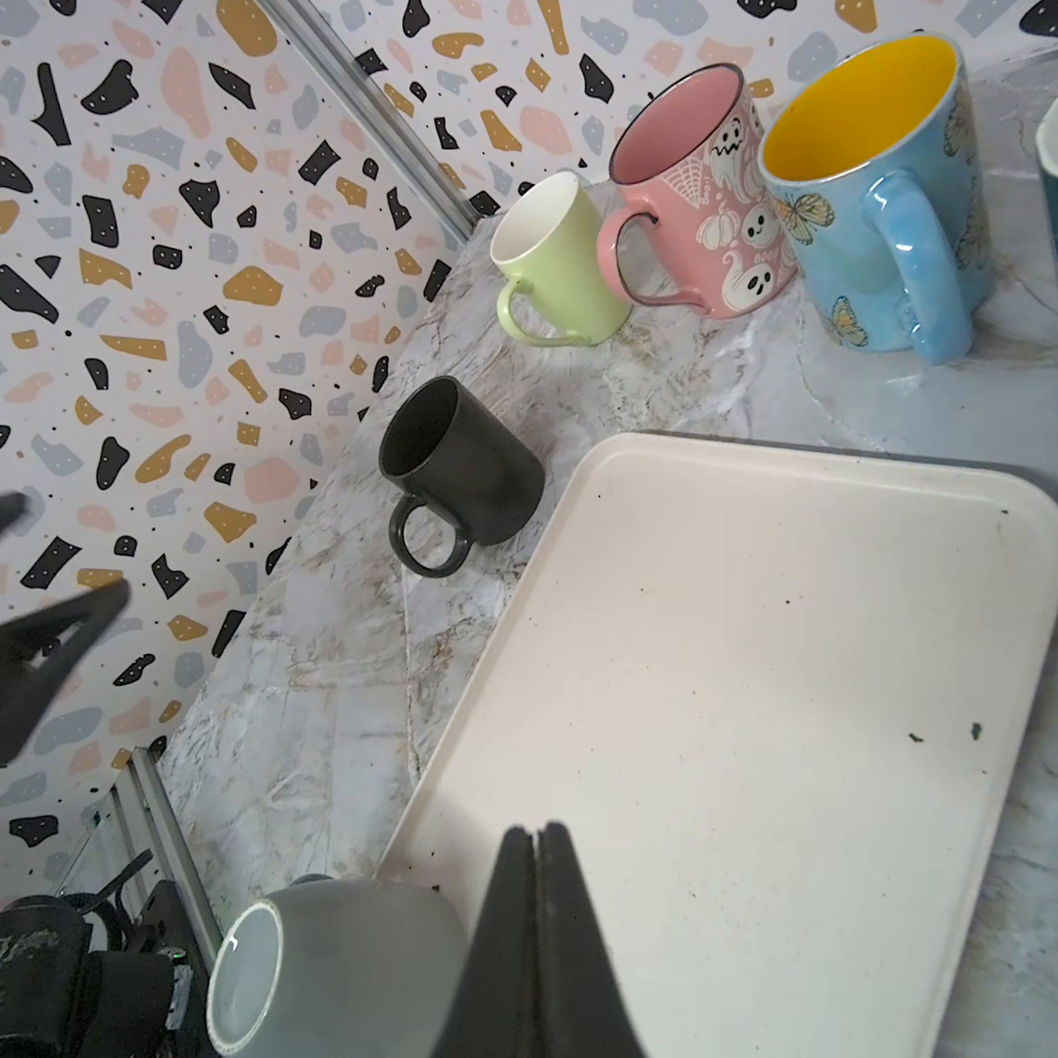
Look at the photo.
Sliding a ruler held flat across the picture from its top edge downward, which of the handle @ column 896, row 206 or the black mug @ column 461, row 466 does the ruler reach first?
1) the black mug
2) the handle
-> 2) the handle
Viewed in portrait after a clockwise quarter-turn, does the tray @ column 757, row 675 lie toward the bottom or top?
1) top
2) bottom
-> 2) bottom
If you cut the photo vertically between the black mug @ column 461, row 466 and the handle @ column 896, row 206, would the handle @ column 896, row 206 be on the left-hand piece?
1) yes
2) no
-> 2) no
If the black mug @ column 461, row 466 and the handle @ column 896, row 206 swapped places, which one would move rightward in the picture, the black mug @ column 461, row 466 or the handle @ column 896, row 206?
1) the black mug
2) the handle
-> 1) the black mug
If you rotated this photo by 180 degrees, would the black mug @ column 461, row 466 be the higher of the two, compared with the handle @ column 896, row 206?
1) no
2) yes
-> 2) yes
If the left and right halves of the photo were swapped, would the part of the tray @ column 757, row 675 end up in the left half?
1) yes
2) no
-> 1) yes
